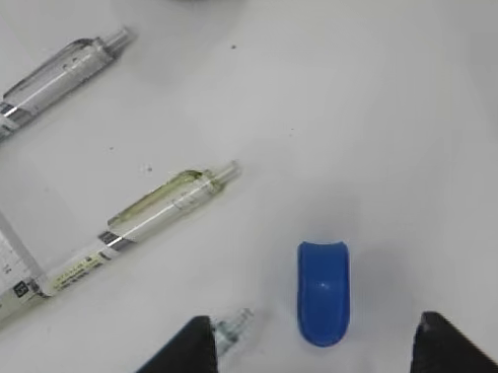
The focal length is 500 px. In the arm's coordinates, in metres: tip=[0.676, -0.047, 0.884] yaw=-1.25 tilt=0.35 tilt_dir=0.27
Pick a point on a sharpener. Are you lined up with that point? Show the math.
Sharpener: at (325, 289)
Spot straight below the gripper: (305, 280)
Offset right in the picture ≈ 0.006 m
Offset up in the picture ≈ -0.003 m
Picture right, in the arm's axes = (cos(yaw), sin(yaw)) = (cos(-1.25), sin(-1.25)) = (0.315, -0.949)
Picture up, in the arm's axes = (-sin(yaw), cos(yaw)) = (0.949, 0.315)
Move = offset right * picture right + offset up * picture up = 0.006 * (0.315, -0.949) + (-0.003) * (0.949, 0.315) = (-0.001, -0.007) m
New position = tip + move = (0.676, -0.047) + (-0.001, -0.007) = (0.675, -0.054) m
Length of the move = sqrt((-0.001)^2 + (-0.007)^2) = 0.007 m
Lined up (within 0.02 m)? 0.007 < 0.02, so yes
